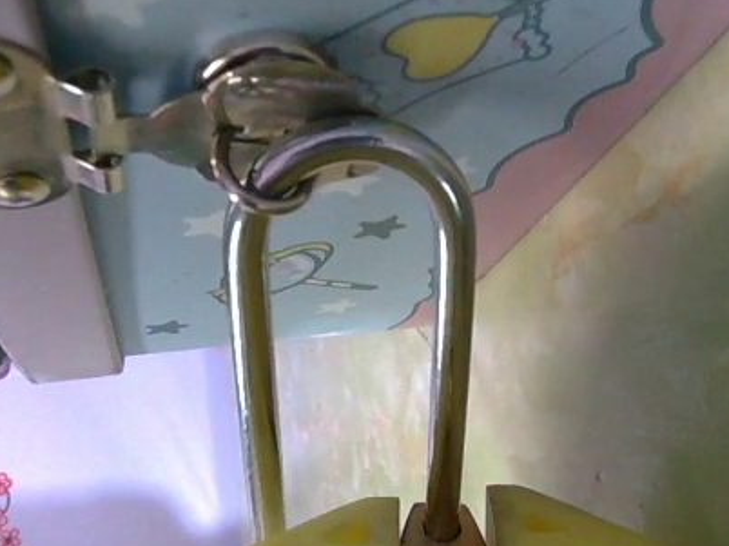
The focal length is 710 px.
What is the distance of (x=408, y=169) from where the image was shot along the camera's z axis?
6.5 centimetres

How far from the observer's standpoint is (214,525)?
28.50 inches

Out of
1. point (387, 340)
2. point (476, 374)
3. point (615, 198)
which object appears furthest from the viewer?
point (387, 340)

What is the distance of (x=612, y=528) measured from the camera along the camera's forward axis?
7.7 cm

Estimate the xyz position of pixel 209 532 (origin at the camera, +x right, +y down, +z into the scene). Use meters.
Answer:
(-0.151, 0.256, 0.721)

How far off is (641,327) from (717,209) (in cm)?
1.9

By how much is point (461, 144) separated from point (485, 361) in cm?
5.5

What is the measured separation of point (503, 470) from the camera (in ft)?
0.39

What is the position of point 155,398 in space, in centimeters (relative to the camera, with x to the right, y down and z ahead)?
(-20.9, 12.6, 73.9)

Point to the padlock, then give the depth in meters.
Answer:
(456, 305), 0.075 meters

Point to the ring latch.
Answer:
[274, 115]

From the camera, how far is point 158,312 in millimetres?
107

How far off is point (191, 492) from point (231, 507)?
1.65 inches

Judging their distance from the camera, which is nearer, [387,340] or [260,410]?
[260,410]

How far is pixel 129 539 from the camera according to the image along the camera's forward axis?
2.309 ft

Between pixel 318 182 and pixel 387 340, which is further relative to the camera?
pixel 387 340

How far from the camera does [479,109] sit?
73mm

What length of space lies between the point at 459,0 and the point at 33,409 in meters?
0.74

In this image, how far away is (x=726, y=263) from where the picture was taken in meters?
0.07
